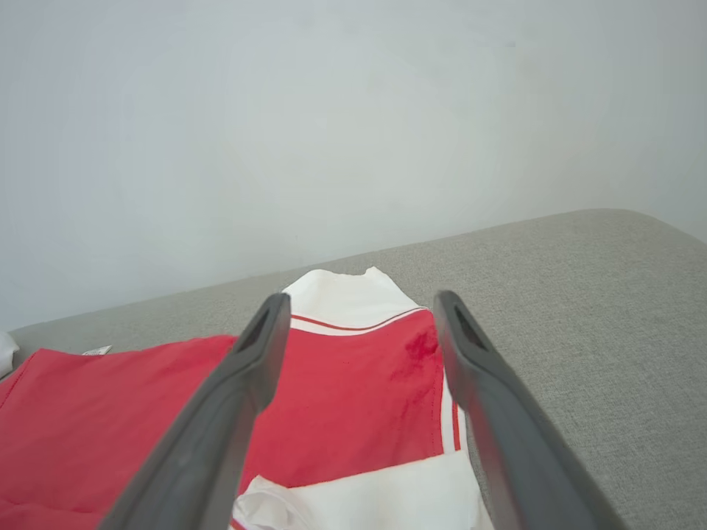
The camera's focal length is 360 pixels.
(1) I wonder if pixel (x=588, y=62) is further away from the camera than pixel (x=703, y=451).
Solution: Yep
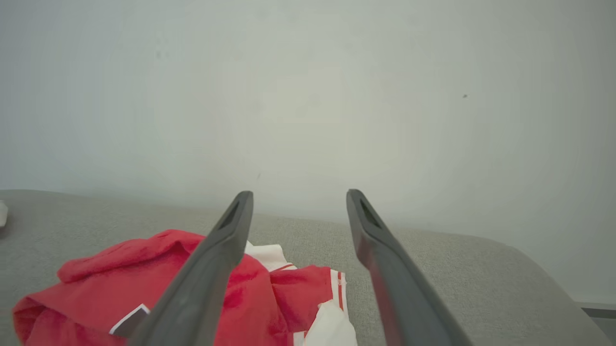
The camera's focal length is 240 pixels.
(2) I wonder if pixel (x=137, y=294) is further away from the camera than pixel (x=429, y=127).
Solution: Nope
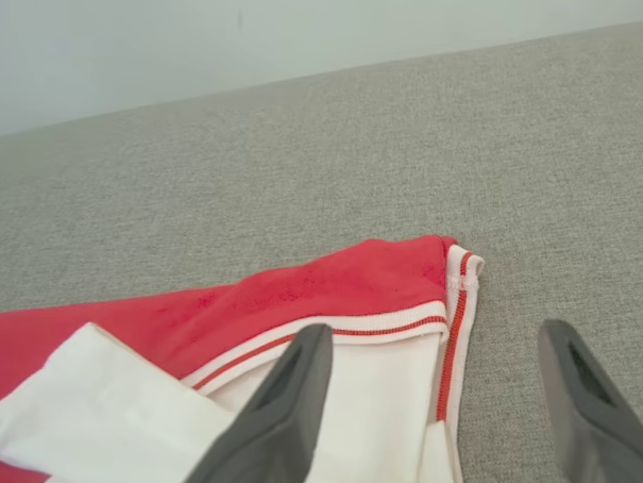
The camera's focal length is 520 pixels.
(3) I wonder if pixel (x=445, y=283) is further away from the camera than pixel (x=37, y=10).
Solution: Nope
